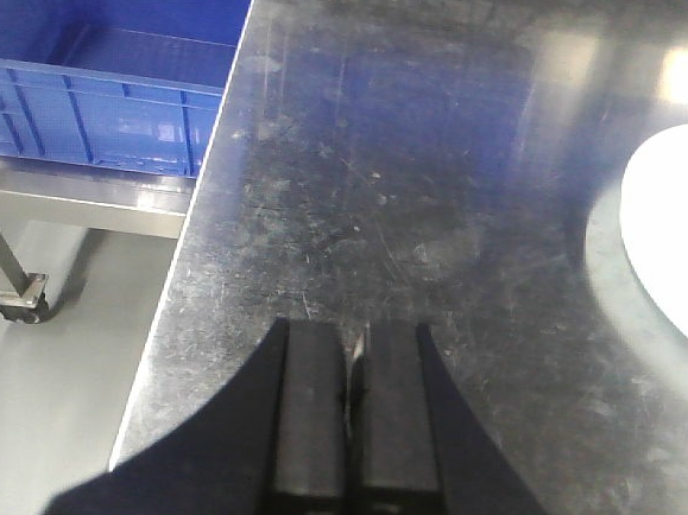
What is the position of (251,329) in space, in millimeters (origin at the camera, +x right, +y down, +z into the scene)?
(-42, 33, 268)

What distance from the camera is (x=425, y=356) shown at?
0.11 metres

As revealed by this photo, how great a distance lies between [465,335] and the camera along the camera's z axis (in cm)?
28.0

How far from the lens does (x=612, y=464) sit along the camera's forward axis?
25.4 cm

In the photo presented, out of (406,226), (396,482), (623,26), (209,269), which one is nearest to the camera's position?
(396,482)

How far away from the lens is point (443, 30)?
426mm

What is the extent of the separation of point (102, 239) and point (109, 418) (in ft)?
1.34

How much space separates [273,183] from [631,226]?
19.4 cm

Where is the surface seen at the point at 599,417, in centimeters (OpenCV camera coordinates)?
(11.2, 7.0, 26.5)

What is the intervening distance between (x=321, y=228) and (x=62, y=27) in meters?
0.90

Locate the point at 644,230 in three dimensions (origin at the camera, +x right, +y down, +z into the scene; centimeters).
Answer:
(16.3, -1.5, 32.4)

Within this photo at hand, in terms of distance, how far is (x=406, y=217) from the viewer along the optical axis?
31.7 centimetres

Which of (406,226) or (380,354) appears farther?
(406,226)

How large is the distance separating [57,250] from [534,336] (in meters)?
1.19

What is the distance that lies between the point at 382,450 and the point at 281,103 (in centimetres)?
30.4

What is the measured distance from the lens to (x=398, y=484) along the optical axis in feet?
0.25

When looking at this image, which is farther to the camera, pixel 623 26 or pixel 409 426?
pixel 623 26

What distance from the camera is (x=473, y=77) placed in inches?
15.62

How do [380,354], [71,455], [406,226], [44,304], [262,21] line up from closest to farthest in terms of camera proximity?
[380,354], [406,226], [262,21], [71,455], [44,304]

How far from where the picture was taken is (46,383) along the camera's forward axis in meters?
1.08

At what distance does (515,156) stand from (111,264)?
1074 millimetres

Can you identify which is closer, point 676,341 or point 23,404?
point 676,341

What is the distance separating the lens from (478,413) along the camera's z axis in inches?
10.14
